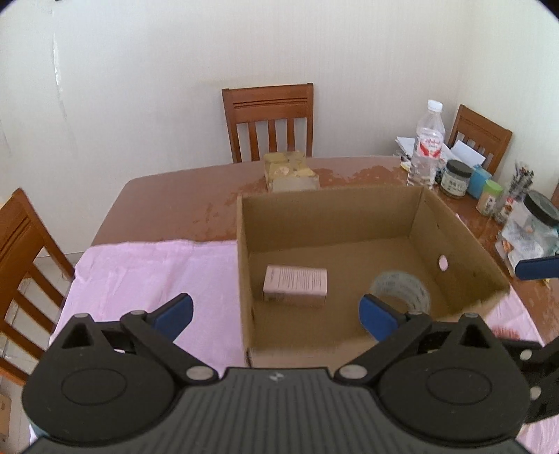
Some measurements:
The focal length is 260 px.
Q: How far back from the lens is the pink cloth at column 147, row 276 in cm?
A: 35.4
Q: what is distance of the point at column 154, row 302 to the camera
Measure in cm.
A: 31.8
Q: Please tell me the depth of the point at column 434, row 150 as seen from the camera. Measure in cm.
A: 44.1
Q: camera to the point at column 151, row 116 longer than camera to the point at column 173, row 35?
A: yes
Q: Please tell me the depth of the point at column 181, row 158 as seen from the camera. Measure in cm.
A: 110.6
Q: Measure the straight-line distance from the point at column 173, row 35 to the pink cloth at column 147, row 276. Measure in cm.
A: 96.5
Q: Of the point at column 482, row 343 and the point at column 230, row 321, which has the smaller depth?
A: point at column 482, row 343
